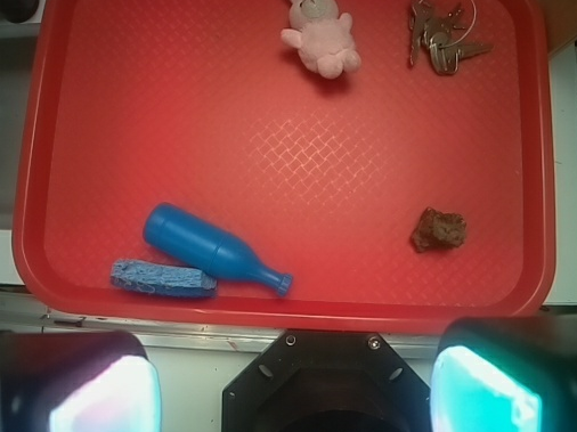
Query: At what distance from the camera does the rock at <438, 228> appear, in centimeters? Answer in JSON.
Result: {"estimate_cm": 25.7}
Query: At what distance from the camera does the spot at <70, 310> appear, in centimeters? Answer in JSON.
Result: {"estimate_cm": 27.5}
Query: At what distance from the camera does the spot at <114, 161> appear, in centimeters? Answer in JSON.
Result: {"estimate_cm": 29.6}
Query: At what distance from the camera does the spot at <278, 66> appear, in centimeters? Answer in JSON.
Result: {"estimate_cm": 30.5}
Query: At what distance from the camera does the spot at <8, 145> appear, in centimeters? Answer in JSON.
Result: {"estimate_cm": 29.8}
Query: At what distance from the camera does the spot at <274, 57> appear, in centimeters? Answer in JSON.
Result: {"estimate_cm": 30.5}
